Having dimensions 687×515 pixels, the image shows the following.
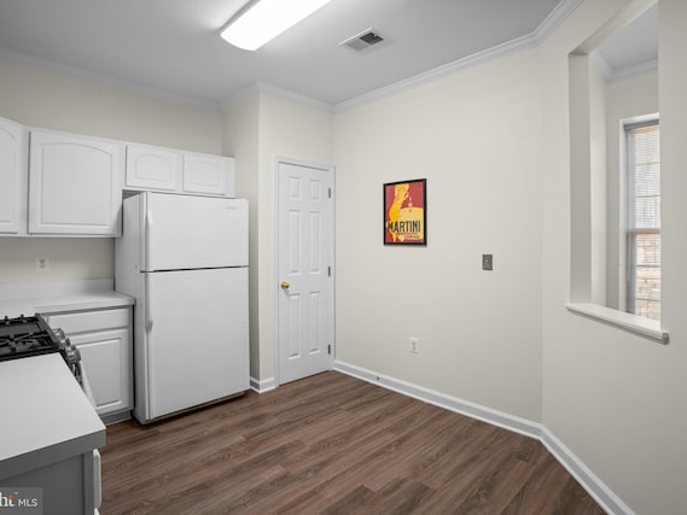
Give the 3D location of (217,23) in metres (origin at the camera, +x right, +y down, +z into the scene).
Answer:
(-0.77, -1.43, 2.48)

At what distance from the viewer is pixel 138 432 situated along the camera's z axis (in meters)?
2.77

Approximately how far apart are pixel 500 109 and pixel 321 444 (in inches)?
100.0

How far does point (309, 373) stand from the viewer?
3839mm

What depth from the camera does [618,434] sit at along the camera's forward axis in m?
1.92

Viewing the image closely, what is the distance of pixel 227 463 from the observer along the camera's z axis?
7.75 ft

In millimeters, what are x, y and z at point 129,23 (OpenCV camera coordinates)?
(-1304, -1429, 2474)

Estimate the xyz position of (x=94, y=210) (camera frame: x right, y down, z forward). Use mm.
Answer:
(-1832, -347, 2989)

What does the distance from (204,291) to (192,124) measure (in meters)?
1.68

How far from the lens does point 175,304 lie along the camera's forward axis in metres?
2.96

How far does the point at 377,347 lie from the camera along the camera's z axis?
12.0 ft

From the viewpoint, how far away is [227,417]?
298 cm

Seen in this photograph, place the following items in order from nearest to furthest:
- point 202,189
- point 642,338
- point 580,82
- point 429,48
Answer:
point 642,338
point 580,82
point 429,48
point 202,189

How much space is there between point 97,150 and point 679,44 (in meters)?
3.42

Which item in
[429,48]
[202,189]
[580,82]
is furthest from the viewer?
[202,189]

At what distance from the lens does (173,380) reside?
2.96 metres

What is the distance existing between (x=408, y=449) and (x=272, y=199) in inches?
87.8

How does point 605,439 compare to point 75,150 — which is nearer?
point 605,439

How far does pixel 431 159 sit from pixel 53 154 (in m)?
2.72

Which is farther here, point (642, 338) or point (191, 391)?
point (191, 391)

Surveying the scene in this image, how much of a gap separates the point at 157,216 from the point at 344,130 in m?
1.93

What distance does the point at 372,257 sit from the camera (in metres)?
3.68

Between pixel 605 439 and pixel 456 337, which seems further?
pixel 456 337
